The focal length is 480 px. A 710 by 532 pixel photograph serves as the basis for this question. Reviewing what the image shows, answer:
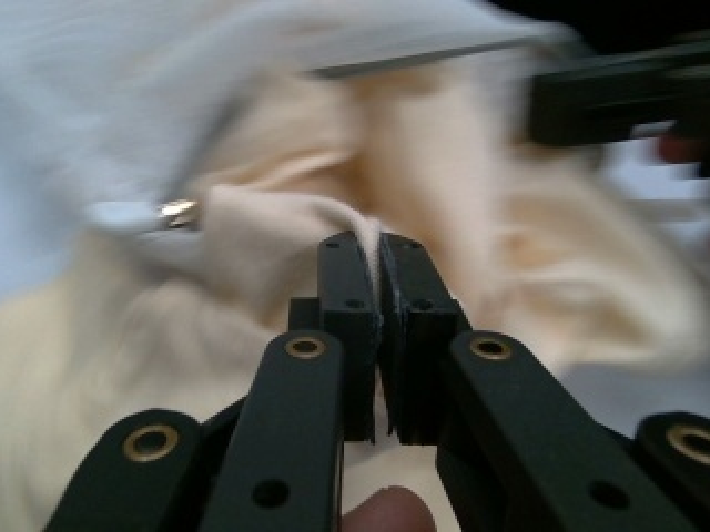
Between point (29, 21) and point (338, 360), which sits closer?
point (338, 360)

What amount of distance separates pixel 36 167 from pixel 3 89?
2.25 inches

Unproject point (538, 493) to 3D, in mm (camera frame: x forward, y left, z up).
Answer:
(50, -18, -23)

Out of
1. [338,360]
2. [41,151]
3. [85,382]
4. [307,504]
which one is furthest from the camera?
[41,151]

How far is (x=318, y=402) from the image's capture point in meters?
0.062

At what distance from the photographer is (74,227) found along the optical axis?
18.1 cm

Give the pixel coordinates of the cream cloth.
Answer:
(293, 233)

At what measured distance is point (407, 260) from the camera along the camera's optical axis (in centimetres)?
9.4

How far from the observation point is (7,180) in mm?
187

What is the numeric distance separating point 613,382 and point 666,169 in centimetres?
19.7

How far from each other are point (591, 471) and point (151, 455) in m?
0.048

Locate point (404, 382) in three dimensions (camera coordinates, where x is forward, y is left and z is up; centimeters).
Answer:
(8.1, -0.8, -1.9)

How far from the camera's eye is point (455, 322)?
7.9 cm

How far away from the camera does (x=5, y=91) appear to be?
0.217 m

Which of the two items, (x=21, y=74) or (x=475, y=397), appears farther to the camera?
(x=21, y=74)

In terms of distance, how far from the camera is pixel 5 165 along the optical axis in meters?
0.191

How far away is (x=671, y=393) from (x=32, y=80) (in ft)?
1.080

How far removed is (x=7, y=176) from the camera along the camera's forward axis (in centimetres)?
18.8
